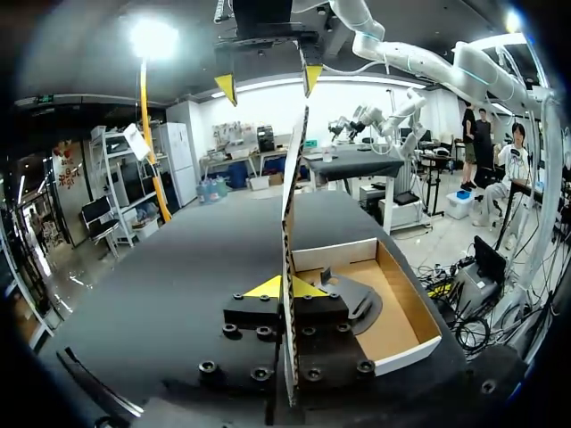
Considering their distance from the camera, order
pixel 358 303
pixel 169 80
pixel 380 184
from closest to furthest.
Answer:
pixel 358 303
pixel 380 184
pixel 169 80

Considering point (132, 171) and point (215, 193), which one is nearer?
point (132, 171)

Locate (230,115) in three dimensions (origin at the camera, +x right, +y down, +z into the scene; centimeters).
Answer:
(-149.7, -249.9, 440.3)

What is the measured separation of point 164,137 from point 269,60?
120.01 inches

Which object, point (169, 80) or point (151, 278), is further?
point (169, 80)

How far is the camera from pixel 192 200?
13.204 feet

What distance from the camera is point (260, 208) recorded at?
60.1 centimetres

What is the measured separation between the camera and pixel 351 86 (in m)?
4.082

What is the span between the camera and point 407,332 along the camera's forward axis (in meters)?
0.144

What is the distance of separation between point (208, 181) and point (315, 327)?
4018 mm

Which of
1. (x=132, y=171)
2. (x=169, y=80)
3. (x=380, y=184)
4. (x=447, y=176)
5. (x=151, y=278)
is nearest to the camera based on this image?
(x=151, y=278)

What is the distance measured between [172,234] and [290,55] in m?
4.854

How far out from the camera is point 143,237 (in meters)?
2.224

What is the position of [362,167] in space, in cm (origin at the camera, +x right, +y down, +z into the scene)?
(52.8, -29.8, 122.4)

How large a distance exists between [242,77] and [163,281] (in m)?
4.889

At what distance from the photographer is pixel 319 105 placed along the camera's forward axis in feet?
14.131

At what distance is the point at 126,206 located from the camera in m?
2.100

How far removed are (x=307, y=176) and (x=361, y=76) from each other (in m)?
3.157

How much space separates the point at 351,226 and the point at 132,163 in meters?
3.464

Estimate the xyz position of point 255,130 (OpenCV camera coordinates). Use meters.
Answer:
(-0.813, -2.040, 4.523)

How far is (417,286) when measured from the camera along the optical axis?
202 mm

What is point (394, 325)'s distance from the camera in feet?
0.518

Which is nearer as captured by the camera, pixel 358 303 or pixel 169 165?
pixel 358 303
